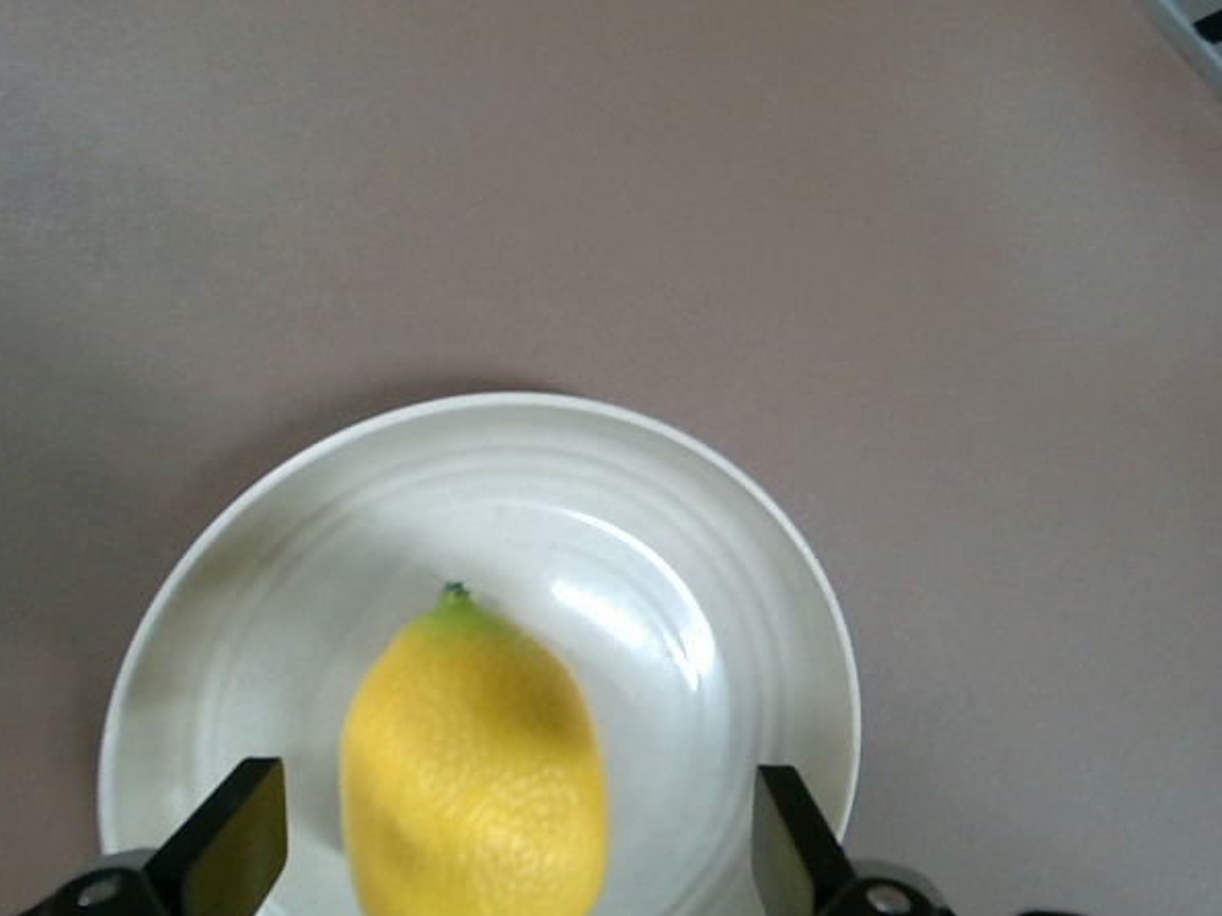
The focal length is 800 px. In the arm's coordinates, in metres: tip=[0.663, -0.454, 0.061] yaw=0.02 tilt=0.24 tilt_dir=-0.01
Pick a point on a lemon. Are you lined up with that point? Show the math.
Lemon: pixel (471, 760)
Going straight down, the gripper lands at: (518, 795)
Error right in the picture ≈ -0.009 m
Error up in the picture ≈ 0.007 m
Picture right, in the arm's axes = (cos(yaw), sin(yaw)) = (cos(0.02), sin(0.02)) = (1.000, 0.020)
Picture up, in the arm's axes = (-sin(yaw), cos(yaw)) = (-0.020, 1.000)
Move = error right · picture right + error up · picture up = -0.009 · (1.000, 0.020) + 0.007 · (-0.020, 1.000) = (-0.009, 0.007) m
Goal = tip + move = (0.663, -0.454) + (-0.009, 0.007) = (0.654, -0.447) m
Distance to move = √((-0.009)² + 0.007²) = 0.011 m
Lined up (within 0.02 m)? 0.011 < 0.02, so yes
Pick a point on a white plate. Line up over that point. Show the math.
White plate: pixel (586, 518)
Going straight down, the gripper lands at: (518, 795)
Error right in the picture ≈ 0.030 m
Error up in the picture ≈ 0.052 m
Picture right, in the arm's axes = (cos(yaw), sin(yaw)) = (cos(0.02), sin(0.02)) = (1.000, 0.020)
Picture up, in the arm's axes = (-sin(yaw), cos(yaw)) = (-0.020, 1.000)
Move = error right · picture right + error up · picture up = 0.030 · (1.000, 0.020) + 0.052 · (-0.020, 1.000) = (0.029, 0.053) m
Goal = tip + move = (0.663, -0.454) + (0.029, 0.053) = (0.692, -0.401) m
Distance to move = √(0.029² + 0.053²) = 0.060 m
Lined up to begin with (within 0.02 m)? 0.060 ≥ 0.02, so no
